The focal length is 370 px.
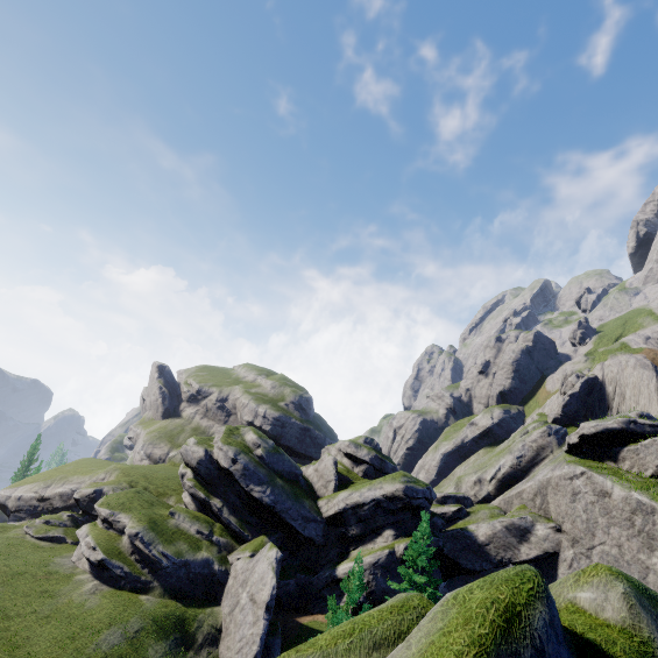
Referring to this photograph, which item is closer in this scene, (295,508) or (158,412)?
(295,508)

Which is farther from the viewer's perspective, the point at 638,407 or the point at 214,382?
the point at 214,382

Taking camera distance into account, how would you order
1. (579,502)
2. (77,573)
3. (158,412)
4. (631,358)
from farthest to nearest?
(158,412)
(631,358)
(579,502)
(77,573)

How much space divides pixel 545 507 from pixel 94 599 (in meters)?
42.7

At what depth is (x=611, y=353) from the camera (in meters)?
64.6

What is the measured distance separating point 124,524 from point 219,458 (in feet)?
33.2

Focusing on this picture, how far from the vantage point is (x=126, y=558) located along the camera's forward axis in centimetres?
3314

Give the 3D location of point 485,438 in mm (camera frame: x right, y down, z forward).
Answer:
(30078, 21065, 70925)

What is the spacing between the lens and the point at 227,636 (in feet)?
97.9

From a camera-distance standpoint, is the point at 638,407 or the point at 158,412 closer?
the point at 638,407

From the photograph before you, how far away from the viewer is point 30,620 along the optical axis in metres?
26.4

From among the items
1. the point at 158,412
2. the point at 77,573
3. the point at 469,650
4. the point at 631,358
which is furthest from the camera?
the point at 158,412

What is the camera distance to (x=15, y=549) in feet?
115

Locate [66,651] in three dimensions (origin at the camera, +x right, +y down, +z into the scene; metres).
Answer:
(-17.26, 21.28, 24.66)

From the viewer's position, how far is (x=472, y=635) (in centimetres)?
341

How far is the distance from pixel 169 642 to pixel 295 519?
13499 mm

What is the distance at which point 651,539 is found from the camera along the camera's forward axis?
93.1 ft

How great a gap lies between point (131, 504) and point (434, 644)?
42.3m

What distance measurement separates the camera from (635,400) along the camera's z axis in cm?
5610

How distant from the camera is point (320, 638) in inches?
182

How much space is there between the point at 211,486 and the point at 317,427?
102 feet

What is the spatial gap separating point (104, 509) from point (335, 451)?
91.1 ft

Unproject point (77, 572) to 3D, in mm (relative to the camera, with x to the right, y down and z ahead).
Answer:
(-22011, 21334, 32826)
